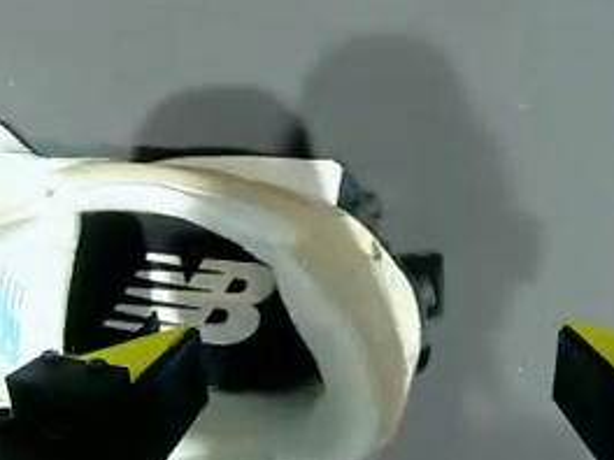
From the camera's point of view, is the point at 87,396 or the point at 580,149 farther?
the point at 580,149

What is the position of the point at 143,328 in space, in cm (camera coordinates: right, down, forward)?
(-5.6, 3.4, 15.9)

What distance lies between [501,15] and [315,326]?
0.168 meters

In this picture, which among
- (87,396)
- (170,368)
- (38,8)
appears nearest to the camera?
(87,396)

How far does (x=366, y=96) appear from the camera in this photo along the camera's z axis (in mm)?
193

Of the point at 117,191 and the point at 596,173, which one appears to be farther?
the point at 596,173

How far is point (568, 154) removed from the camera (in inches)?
7.82

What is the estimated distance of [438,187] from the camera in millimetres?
198

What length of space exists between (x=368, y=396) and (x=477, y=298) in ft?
0.419

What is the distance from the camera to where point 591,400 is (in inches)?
3.30

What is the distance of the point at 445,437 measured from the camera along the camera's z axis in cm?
21.4

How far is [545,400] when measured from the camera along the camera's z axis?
21.4 centimetres

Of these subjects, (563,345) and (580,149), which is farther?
(580,149)

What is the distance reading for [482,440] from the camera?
8.46 inches

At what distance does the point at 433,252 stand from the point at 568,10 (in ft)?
0.428

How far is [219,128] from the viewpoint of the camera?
0.192 metres

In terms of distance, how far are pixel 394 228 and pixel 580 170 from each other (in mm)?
92

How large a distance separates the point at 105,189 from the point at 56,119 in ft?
0.334

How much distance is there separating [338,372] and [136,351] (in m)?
0.041

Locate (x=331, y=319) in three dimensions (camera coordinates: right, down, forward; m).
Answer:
(0.004, 0.018, 0.096)

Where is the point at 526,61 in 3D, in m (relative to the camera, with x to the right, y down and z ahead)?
(0.096, -0.073, 0.193)

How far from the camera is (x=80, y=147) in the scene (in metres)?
0.191

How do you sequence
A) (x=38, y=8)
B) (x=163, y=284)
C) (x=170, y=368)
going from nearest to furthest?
(x=170, y=368), (x=163, y=284), (x=38, y=8)
